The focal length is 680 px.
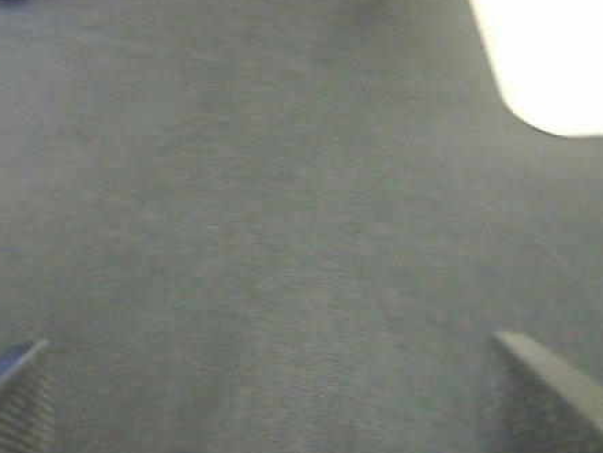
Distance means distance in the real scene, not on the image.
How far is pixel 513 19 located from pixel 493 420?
0.399 metres

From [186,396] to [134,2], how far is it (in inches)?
10.68

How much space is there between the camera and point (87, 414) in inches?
13.29

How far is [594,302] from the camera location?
0.378 m

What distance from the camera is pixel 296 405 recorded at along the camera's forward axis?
345 millimetres

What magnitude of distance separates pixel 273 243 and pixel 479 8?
22.3 cm

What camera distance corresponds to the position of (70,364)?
1.140 ft

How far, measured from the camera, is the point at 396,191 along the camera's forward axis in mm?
404

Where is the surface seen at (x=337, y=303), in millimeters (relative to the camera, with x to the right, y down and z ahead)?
(19, 42, 371)

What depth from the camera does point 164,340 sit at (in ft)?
1.169

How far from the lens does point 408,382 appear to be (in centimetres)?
35.4

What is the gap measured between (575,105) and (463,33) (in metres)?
0.087

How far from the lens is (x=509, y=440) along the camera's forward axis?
112 millimetres

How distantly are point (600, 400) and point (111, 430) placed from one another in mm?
285

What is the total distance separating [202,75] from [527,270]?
22.9 centimetres

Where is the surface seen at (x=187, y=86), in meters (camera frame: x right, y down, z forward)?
(-0.073, -0.089, 0.430)

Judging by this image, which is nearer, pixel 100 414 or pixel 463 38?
pixel 100 414

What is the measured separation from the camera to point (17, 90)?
0.422 m

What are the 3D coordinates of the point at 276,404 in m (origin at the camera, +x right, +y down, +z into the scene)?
(-0.013, 0.089, 0.345)
